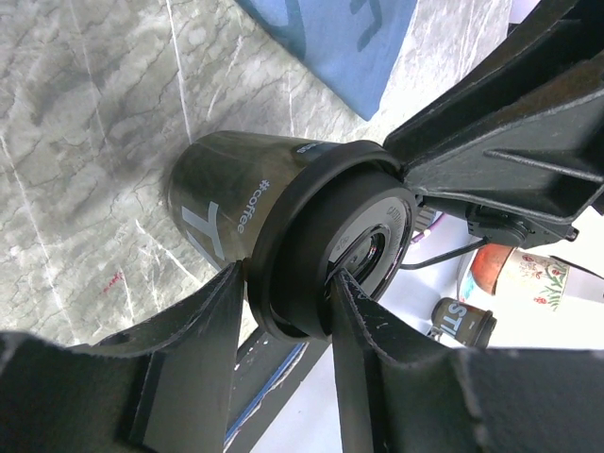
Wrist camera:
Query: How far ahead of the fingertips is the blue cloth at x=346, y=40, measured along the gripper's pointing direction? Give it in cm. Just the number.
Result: 16.4
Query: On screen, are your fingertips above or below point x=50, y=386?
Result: above
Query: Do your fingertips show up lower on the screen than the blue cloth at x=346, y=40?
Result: yes
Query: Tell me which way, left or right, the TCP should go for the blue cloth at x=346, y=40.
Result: right
